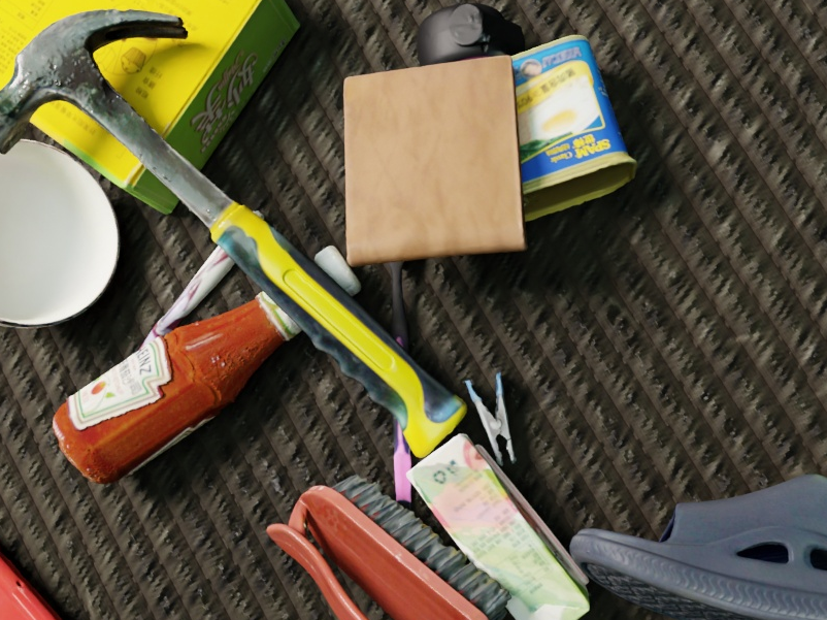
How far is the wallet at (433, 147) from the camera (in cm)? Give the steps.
Endpoints: (433, 64), (433, 258)
Physical span ~ 10.9 cm
Span in pixels = 258 - 64 = 194 px
Focal length ~ 950 px
Depth = focal length * physical span / span in pixels = 950 * 10.9 / 194 = 53.4 cm
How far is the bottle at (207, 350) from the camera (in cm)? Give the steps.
Endpoints: (67, 458), (346, 262)
Physical span ~ 21.2 cm
Span in pixels = sqrt((346 - 67)**2 + (458 - 262)**2) = 341 px
Depth = focal length * physical span / span in pixels = 950 * 21.2 / 341 = 59.1 cm
